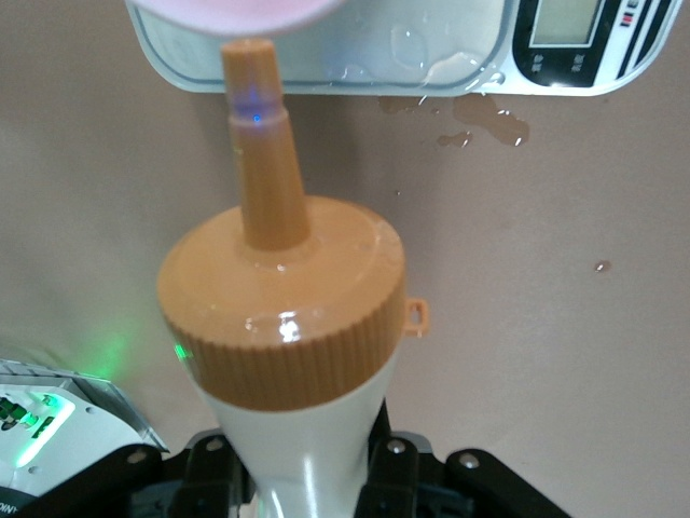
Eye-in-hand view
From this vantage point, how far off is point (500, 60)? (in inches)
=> The depth of point (500, 60) is 6.1 in.
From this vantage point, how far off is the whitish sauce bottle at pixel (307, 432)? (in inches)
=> The depth of the whitish sauce bottle at pixel (307, 432) is 3.4 in.
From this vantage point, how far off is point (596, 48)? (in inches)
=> The depth of point (596, 48) is 6.1 in.
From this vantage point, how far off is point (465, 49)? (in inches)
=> The depth of point (465, 49) is 6.0 in.
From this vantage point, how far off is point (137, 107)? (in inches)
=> The depth of point (137, 107) is 9.4 in.
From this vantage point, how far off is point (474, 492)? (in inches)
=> The depth of point (474, 492) is 3.8 in.
